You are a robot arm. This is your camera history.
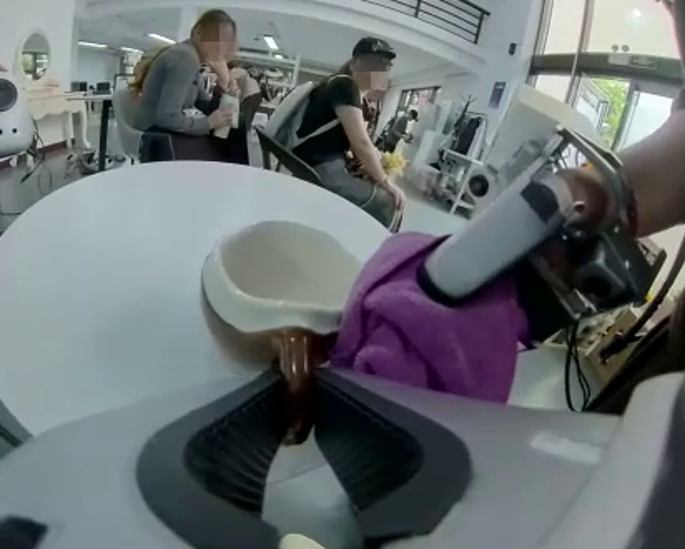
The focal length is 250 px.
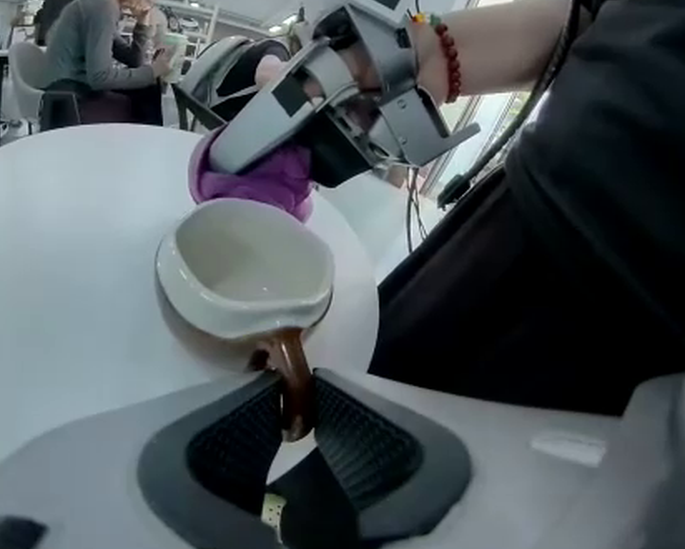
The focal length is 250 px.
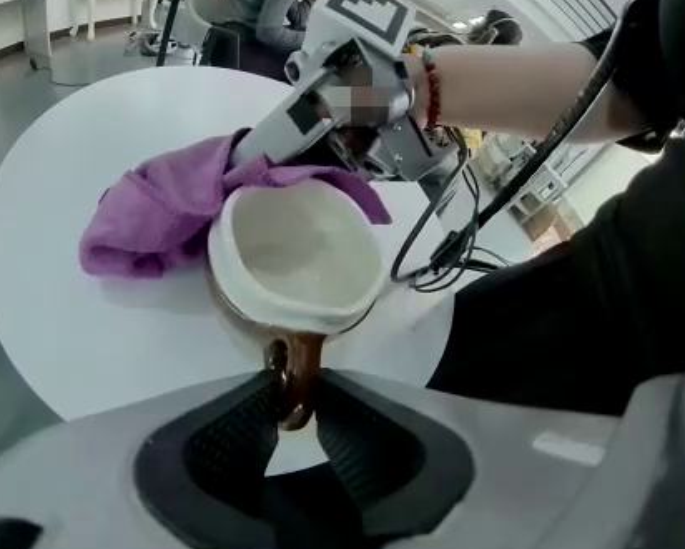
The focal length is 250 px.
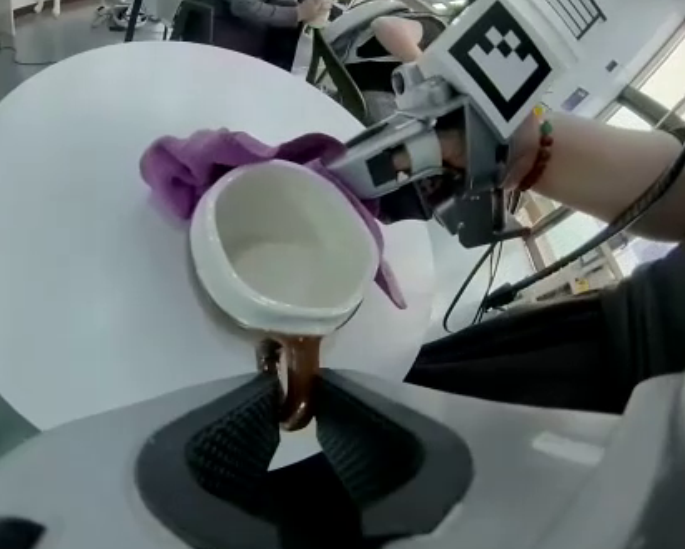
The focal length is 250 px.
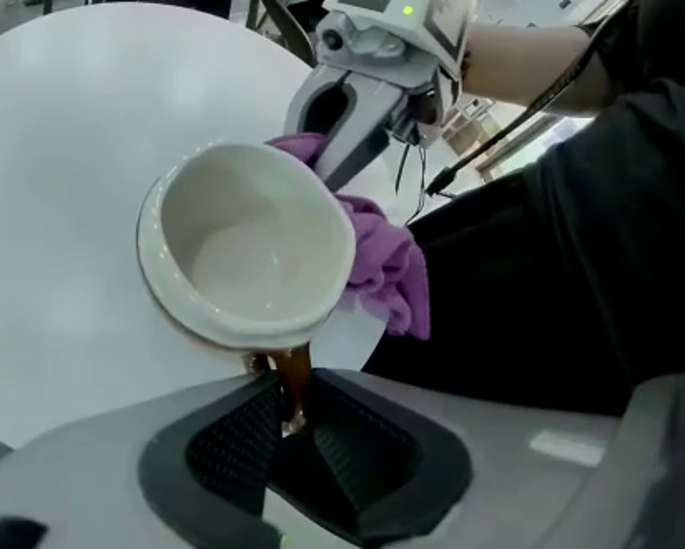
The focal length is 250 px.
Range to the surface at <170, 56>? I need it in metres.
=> 0.166 m.
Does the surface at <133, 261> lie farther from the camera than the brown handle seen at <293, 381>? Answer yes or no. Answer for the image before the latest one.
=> Yes.
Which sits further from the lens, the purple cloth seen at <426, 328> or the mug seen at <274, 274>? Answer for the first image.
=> The mug.
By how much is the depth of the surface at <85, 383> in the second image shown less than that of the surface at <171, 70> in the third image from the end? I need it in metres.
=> 0.143 m.
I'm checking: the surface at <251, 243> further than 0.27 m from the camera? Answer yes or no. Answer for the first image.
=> No.
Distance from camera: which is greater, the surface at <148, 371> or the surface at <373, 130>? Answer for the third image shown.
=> The surface at <373, 130>.
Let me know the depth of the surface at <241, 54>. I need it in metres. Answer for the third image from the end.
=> 0.669 m.
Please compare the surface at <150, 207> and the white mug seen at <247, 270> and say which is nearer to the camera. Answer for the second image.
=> The white mug seen at <247, 270>.
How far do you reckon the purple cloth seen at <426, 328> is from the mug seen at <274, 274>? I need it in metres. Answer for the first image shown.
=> 0.093 m.
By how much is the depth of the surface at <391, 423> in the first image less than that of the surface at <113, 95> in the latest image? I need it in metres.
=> 0.051 m.
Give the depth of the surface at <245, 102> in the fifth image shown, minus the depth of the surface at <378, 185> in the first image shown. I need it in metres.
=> -0.961 m.
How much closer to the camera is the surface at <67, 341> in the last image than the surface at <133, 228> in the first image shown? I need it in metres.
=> 0.129 m.
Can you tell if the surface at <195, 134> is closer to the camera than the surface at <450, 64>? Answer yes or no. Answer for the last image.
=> No.
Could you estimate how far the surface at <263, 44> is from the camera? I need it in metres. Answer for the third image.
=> 0.696 m.
